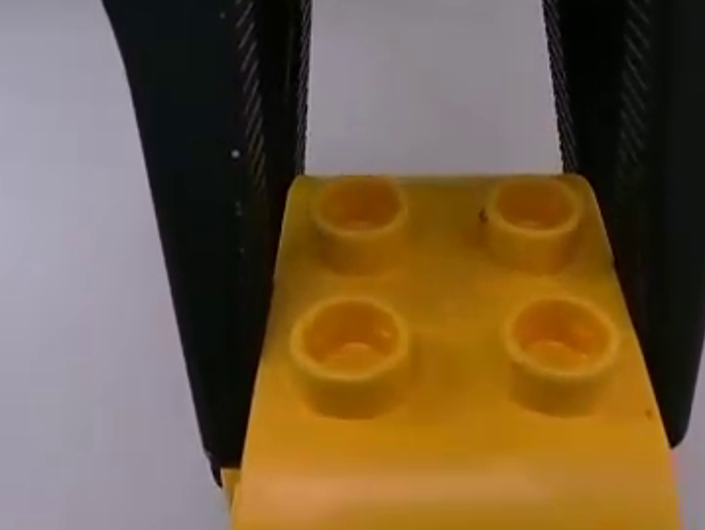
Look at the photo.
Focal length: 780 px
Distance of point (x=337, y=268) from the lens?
That's 7.4 centimeters.
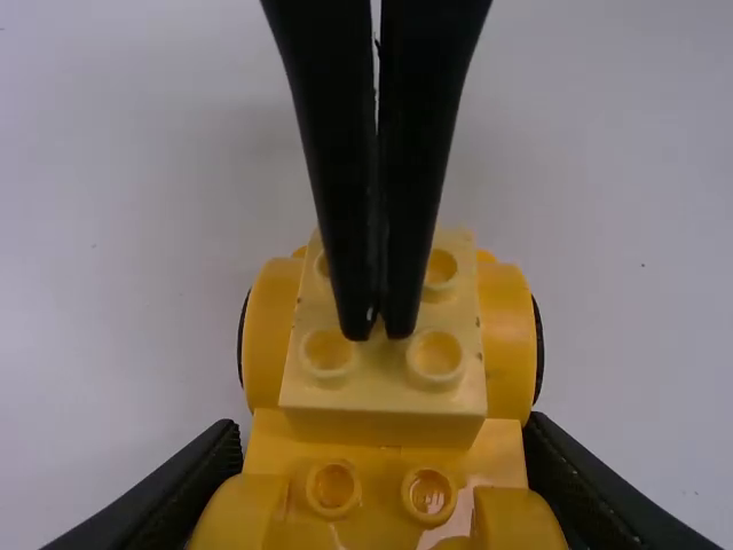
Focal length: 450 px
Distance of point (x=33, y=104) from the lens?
That's 17.7 centimeters.
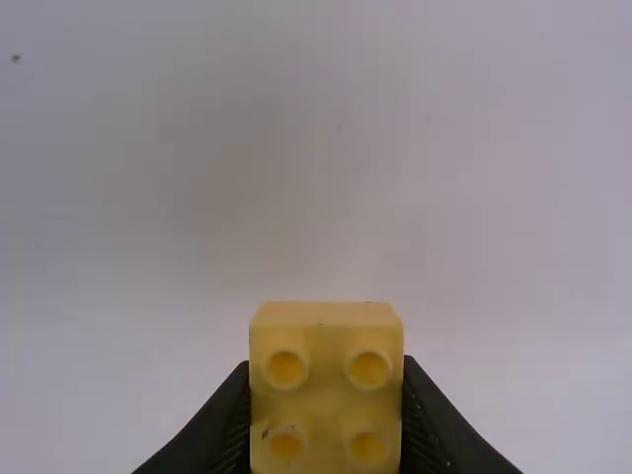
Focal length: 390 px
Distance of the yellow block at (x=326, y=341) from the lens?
That's 7.8 centimeters.
